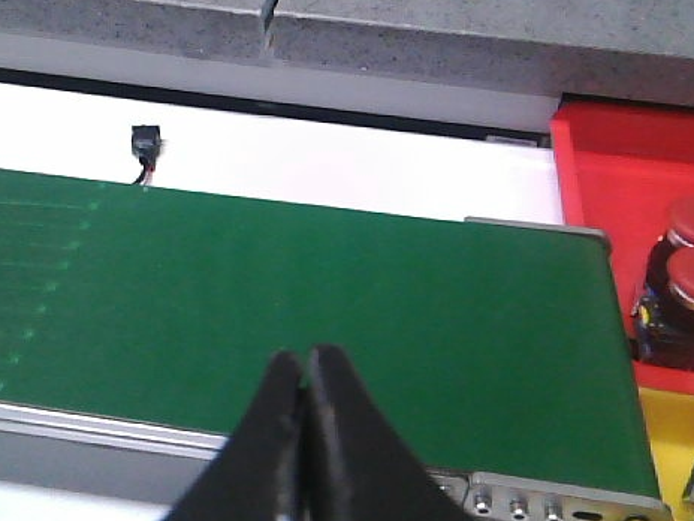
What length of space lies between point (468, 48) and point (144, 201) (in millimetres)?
254

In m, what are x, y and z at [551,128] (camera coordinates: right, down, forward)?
(0.150, -0.098, 0.549)

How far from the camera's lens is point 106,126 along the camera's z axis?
0.562m

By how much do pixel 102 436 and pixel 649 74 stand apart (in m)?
0.419

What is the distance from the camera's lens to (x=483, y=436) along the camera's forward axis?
1.061 feet

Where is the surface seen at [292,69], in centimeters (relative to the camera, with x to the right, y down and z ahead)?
(-4.2, -14.7, 55.7)

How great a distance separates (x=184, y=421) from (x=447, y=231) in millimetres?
175

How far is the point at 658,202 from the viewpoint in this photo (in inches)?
21.16

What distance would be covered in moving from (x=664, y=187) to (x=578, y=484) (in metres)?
0.310

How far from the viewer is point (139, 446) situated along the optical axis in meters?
0.322

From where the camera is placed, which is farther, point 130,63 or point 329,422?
point 130,63

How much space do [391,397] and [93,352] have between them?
5.39 inches

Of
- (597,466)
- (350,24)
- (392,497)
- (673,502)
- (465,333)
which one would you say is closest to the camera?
(392,497)

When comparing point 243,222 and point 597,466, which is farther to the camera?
point 243,222

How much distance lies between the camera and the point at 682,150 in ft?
1.835

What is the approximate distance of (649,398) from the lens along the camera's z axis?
393 mm

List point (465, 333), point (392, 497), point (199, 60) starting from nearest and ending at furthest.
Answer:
point (392, 497) < point (465, 333) < point (199, 60)

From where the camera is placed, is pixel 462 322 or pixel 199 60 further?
pixel 199 60

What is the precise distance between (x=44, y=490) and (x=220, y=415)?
0.114 meters

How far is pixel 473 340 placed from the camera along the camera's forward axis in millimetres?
358

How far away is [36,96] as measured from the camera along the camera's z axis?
58.3cm

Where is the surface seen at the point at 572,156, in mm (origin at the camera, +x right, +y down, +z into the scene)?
(156, -73, 522)

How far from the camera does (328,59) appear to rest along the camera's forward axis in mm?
534
